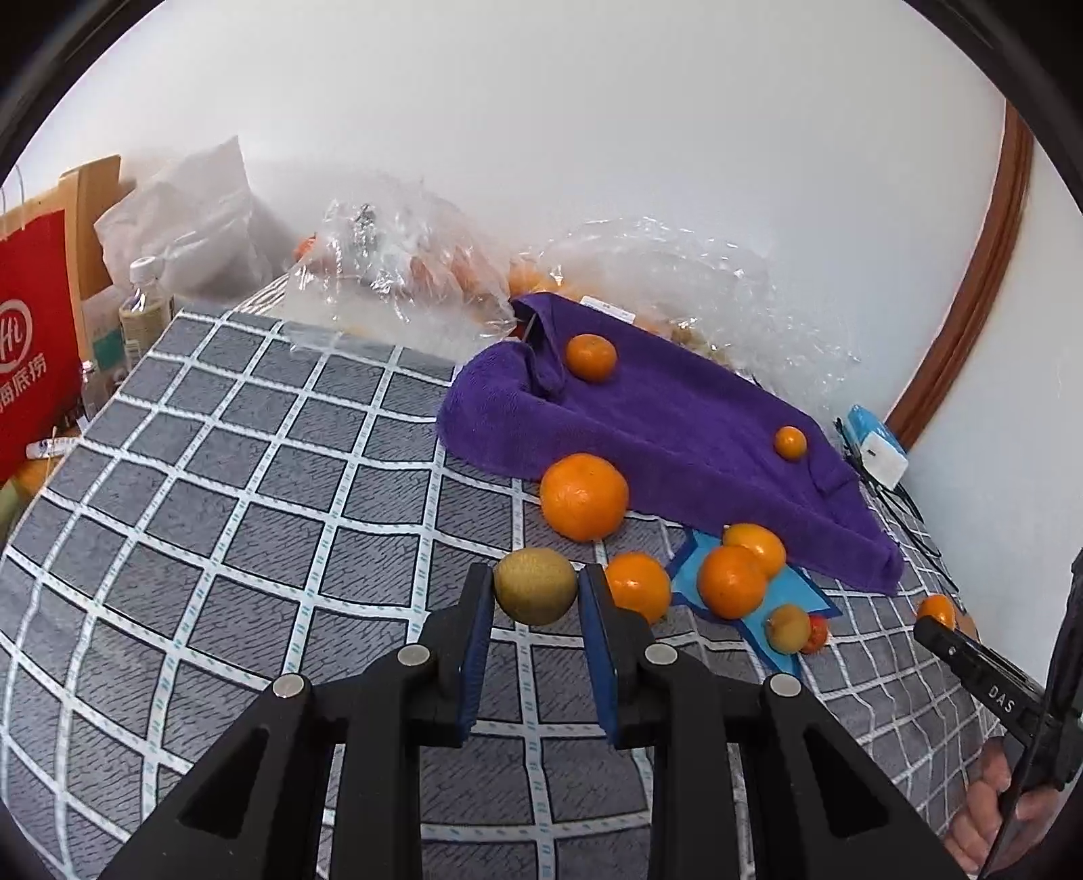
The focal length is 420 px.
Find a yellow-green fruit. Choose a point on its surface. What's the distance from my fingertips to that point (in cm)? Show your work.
Where the fingertips would meet: pixel (533, 578), depth ≈ 13.1 cm
Yellow-green fruit: pixel (532, 579), depth ≈ 11.0 cm
Forward = object depth − fingertip depth = 11.0 − 13.1 = -2.1 cm
Right of the fingertips ≈ 0.0 cm
Down from the fingertips ≈ -0.5 cm
Total distance = √(forward² + right² + down²) = √((-2.1)² + 0.0² + (-0.5)²) = 2.2 cm
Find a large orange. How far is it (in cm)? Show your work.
Pixel: (584, 493)
Edge pixels: (541, 479), (624, 515)
Apparent size = √((624 − 541)² + (515 − 479)²) = 90 px
True size ≈ 4.2 cm
Depth = focal length × true size / apparent size = 420 × 4.2 / 90 = 19.6 cm
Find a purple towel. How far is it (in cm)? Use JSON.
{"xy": [690, 432], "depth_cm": 31.6}
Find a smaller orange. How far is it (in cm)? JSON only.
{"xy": [637, 581], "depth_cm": 16.2}
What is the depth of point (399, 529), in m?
0.17
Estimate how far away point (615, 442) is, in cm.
21.0
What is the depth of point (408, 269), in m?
0.29
